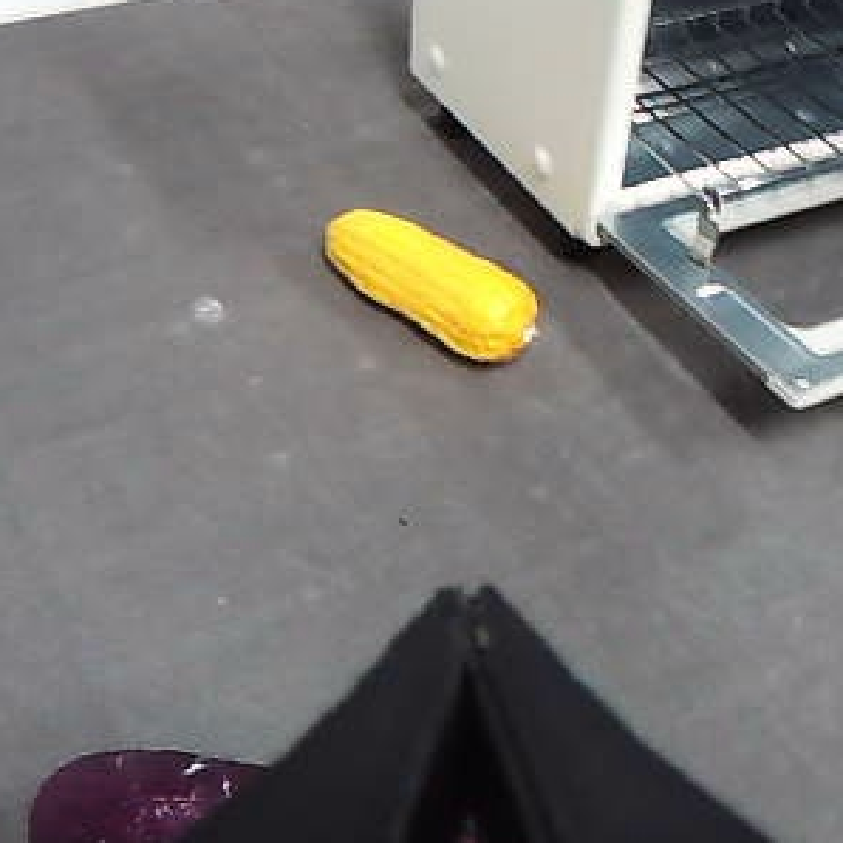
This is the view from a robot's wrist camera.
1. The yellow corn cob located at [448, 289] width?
42 mm
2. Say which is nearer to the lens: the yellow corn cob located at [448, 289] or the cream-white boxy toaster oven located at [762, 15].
The yellow corn cob
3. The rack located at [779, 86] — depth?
816 mm
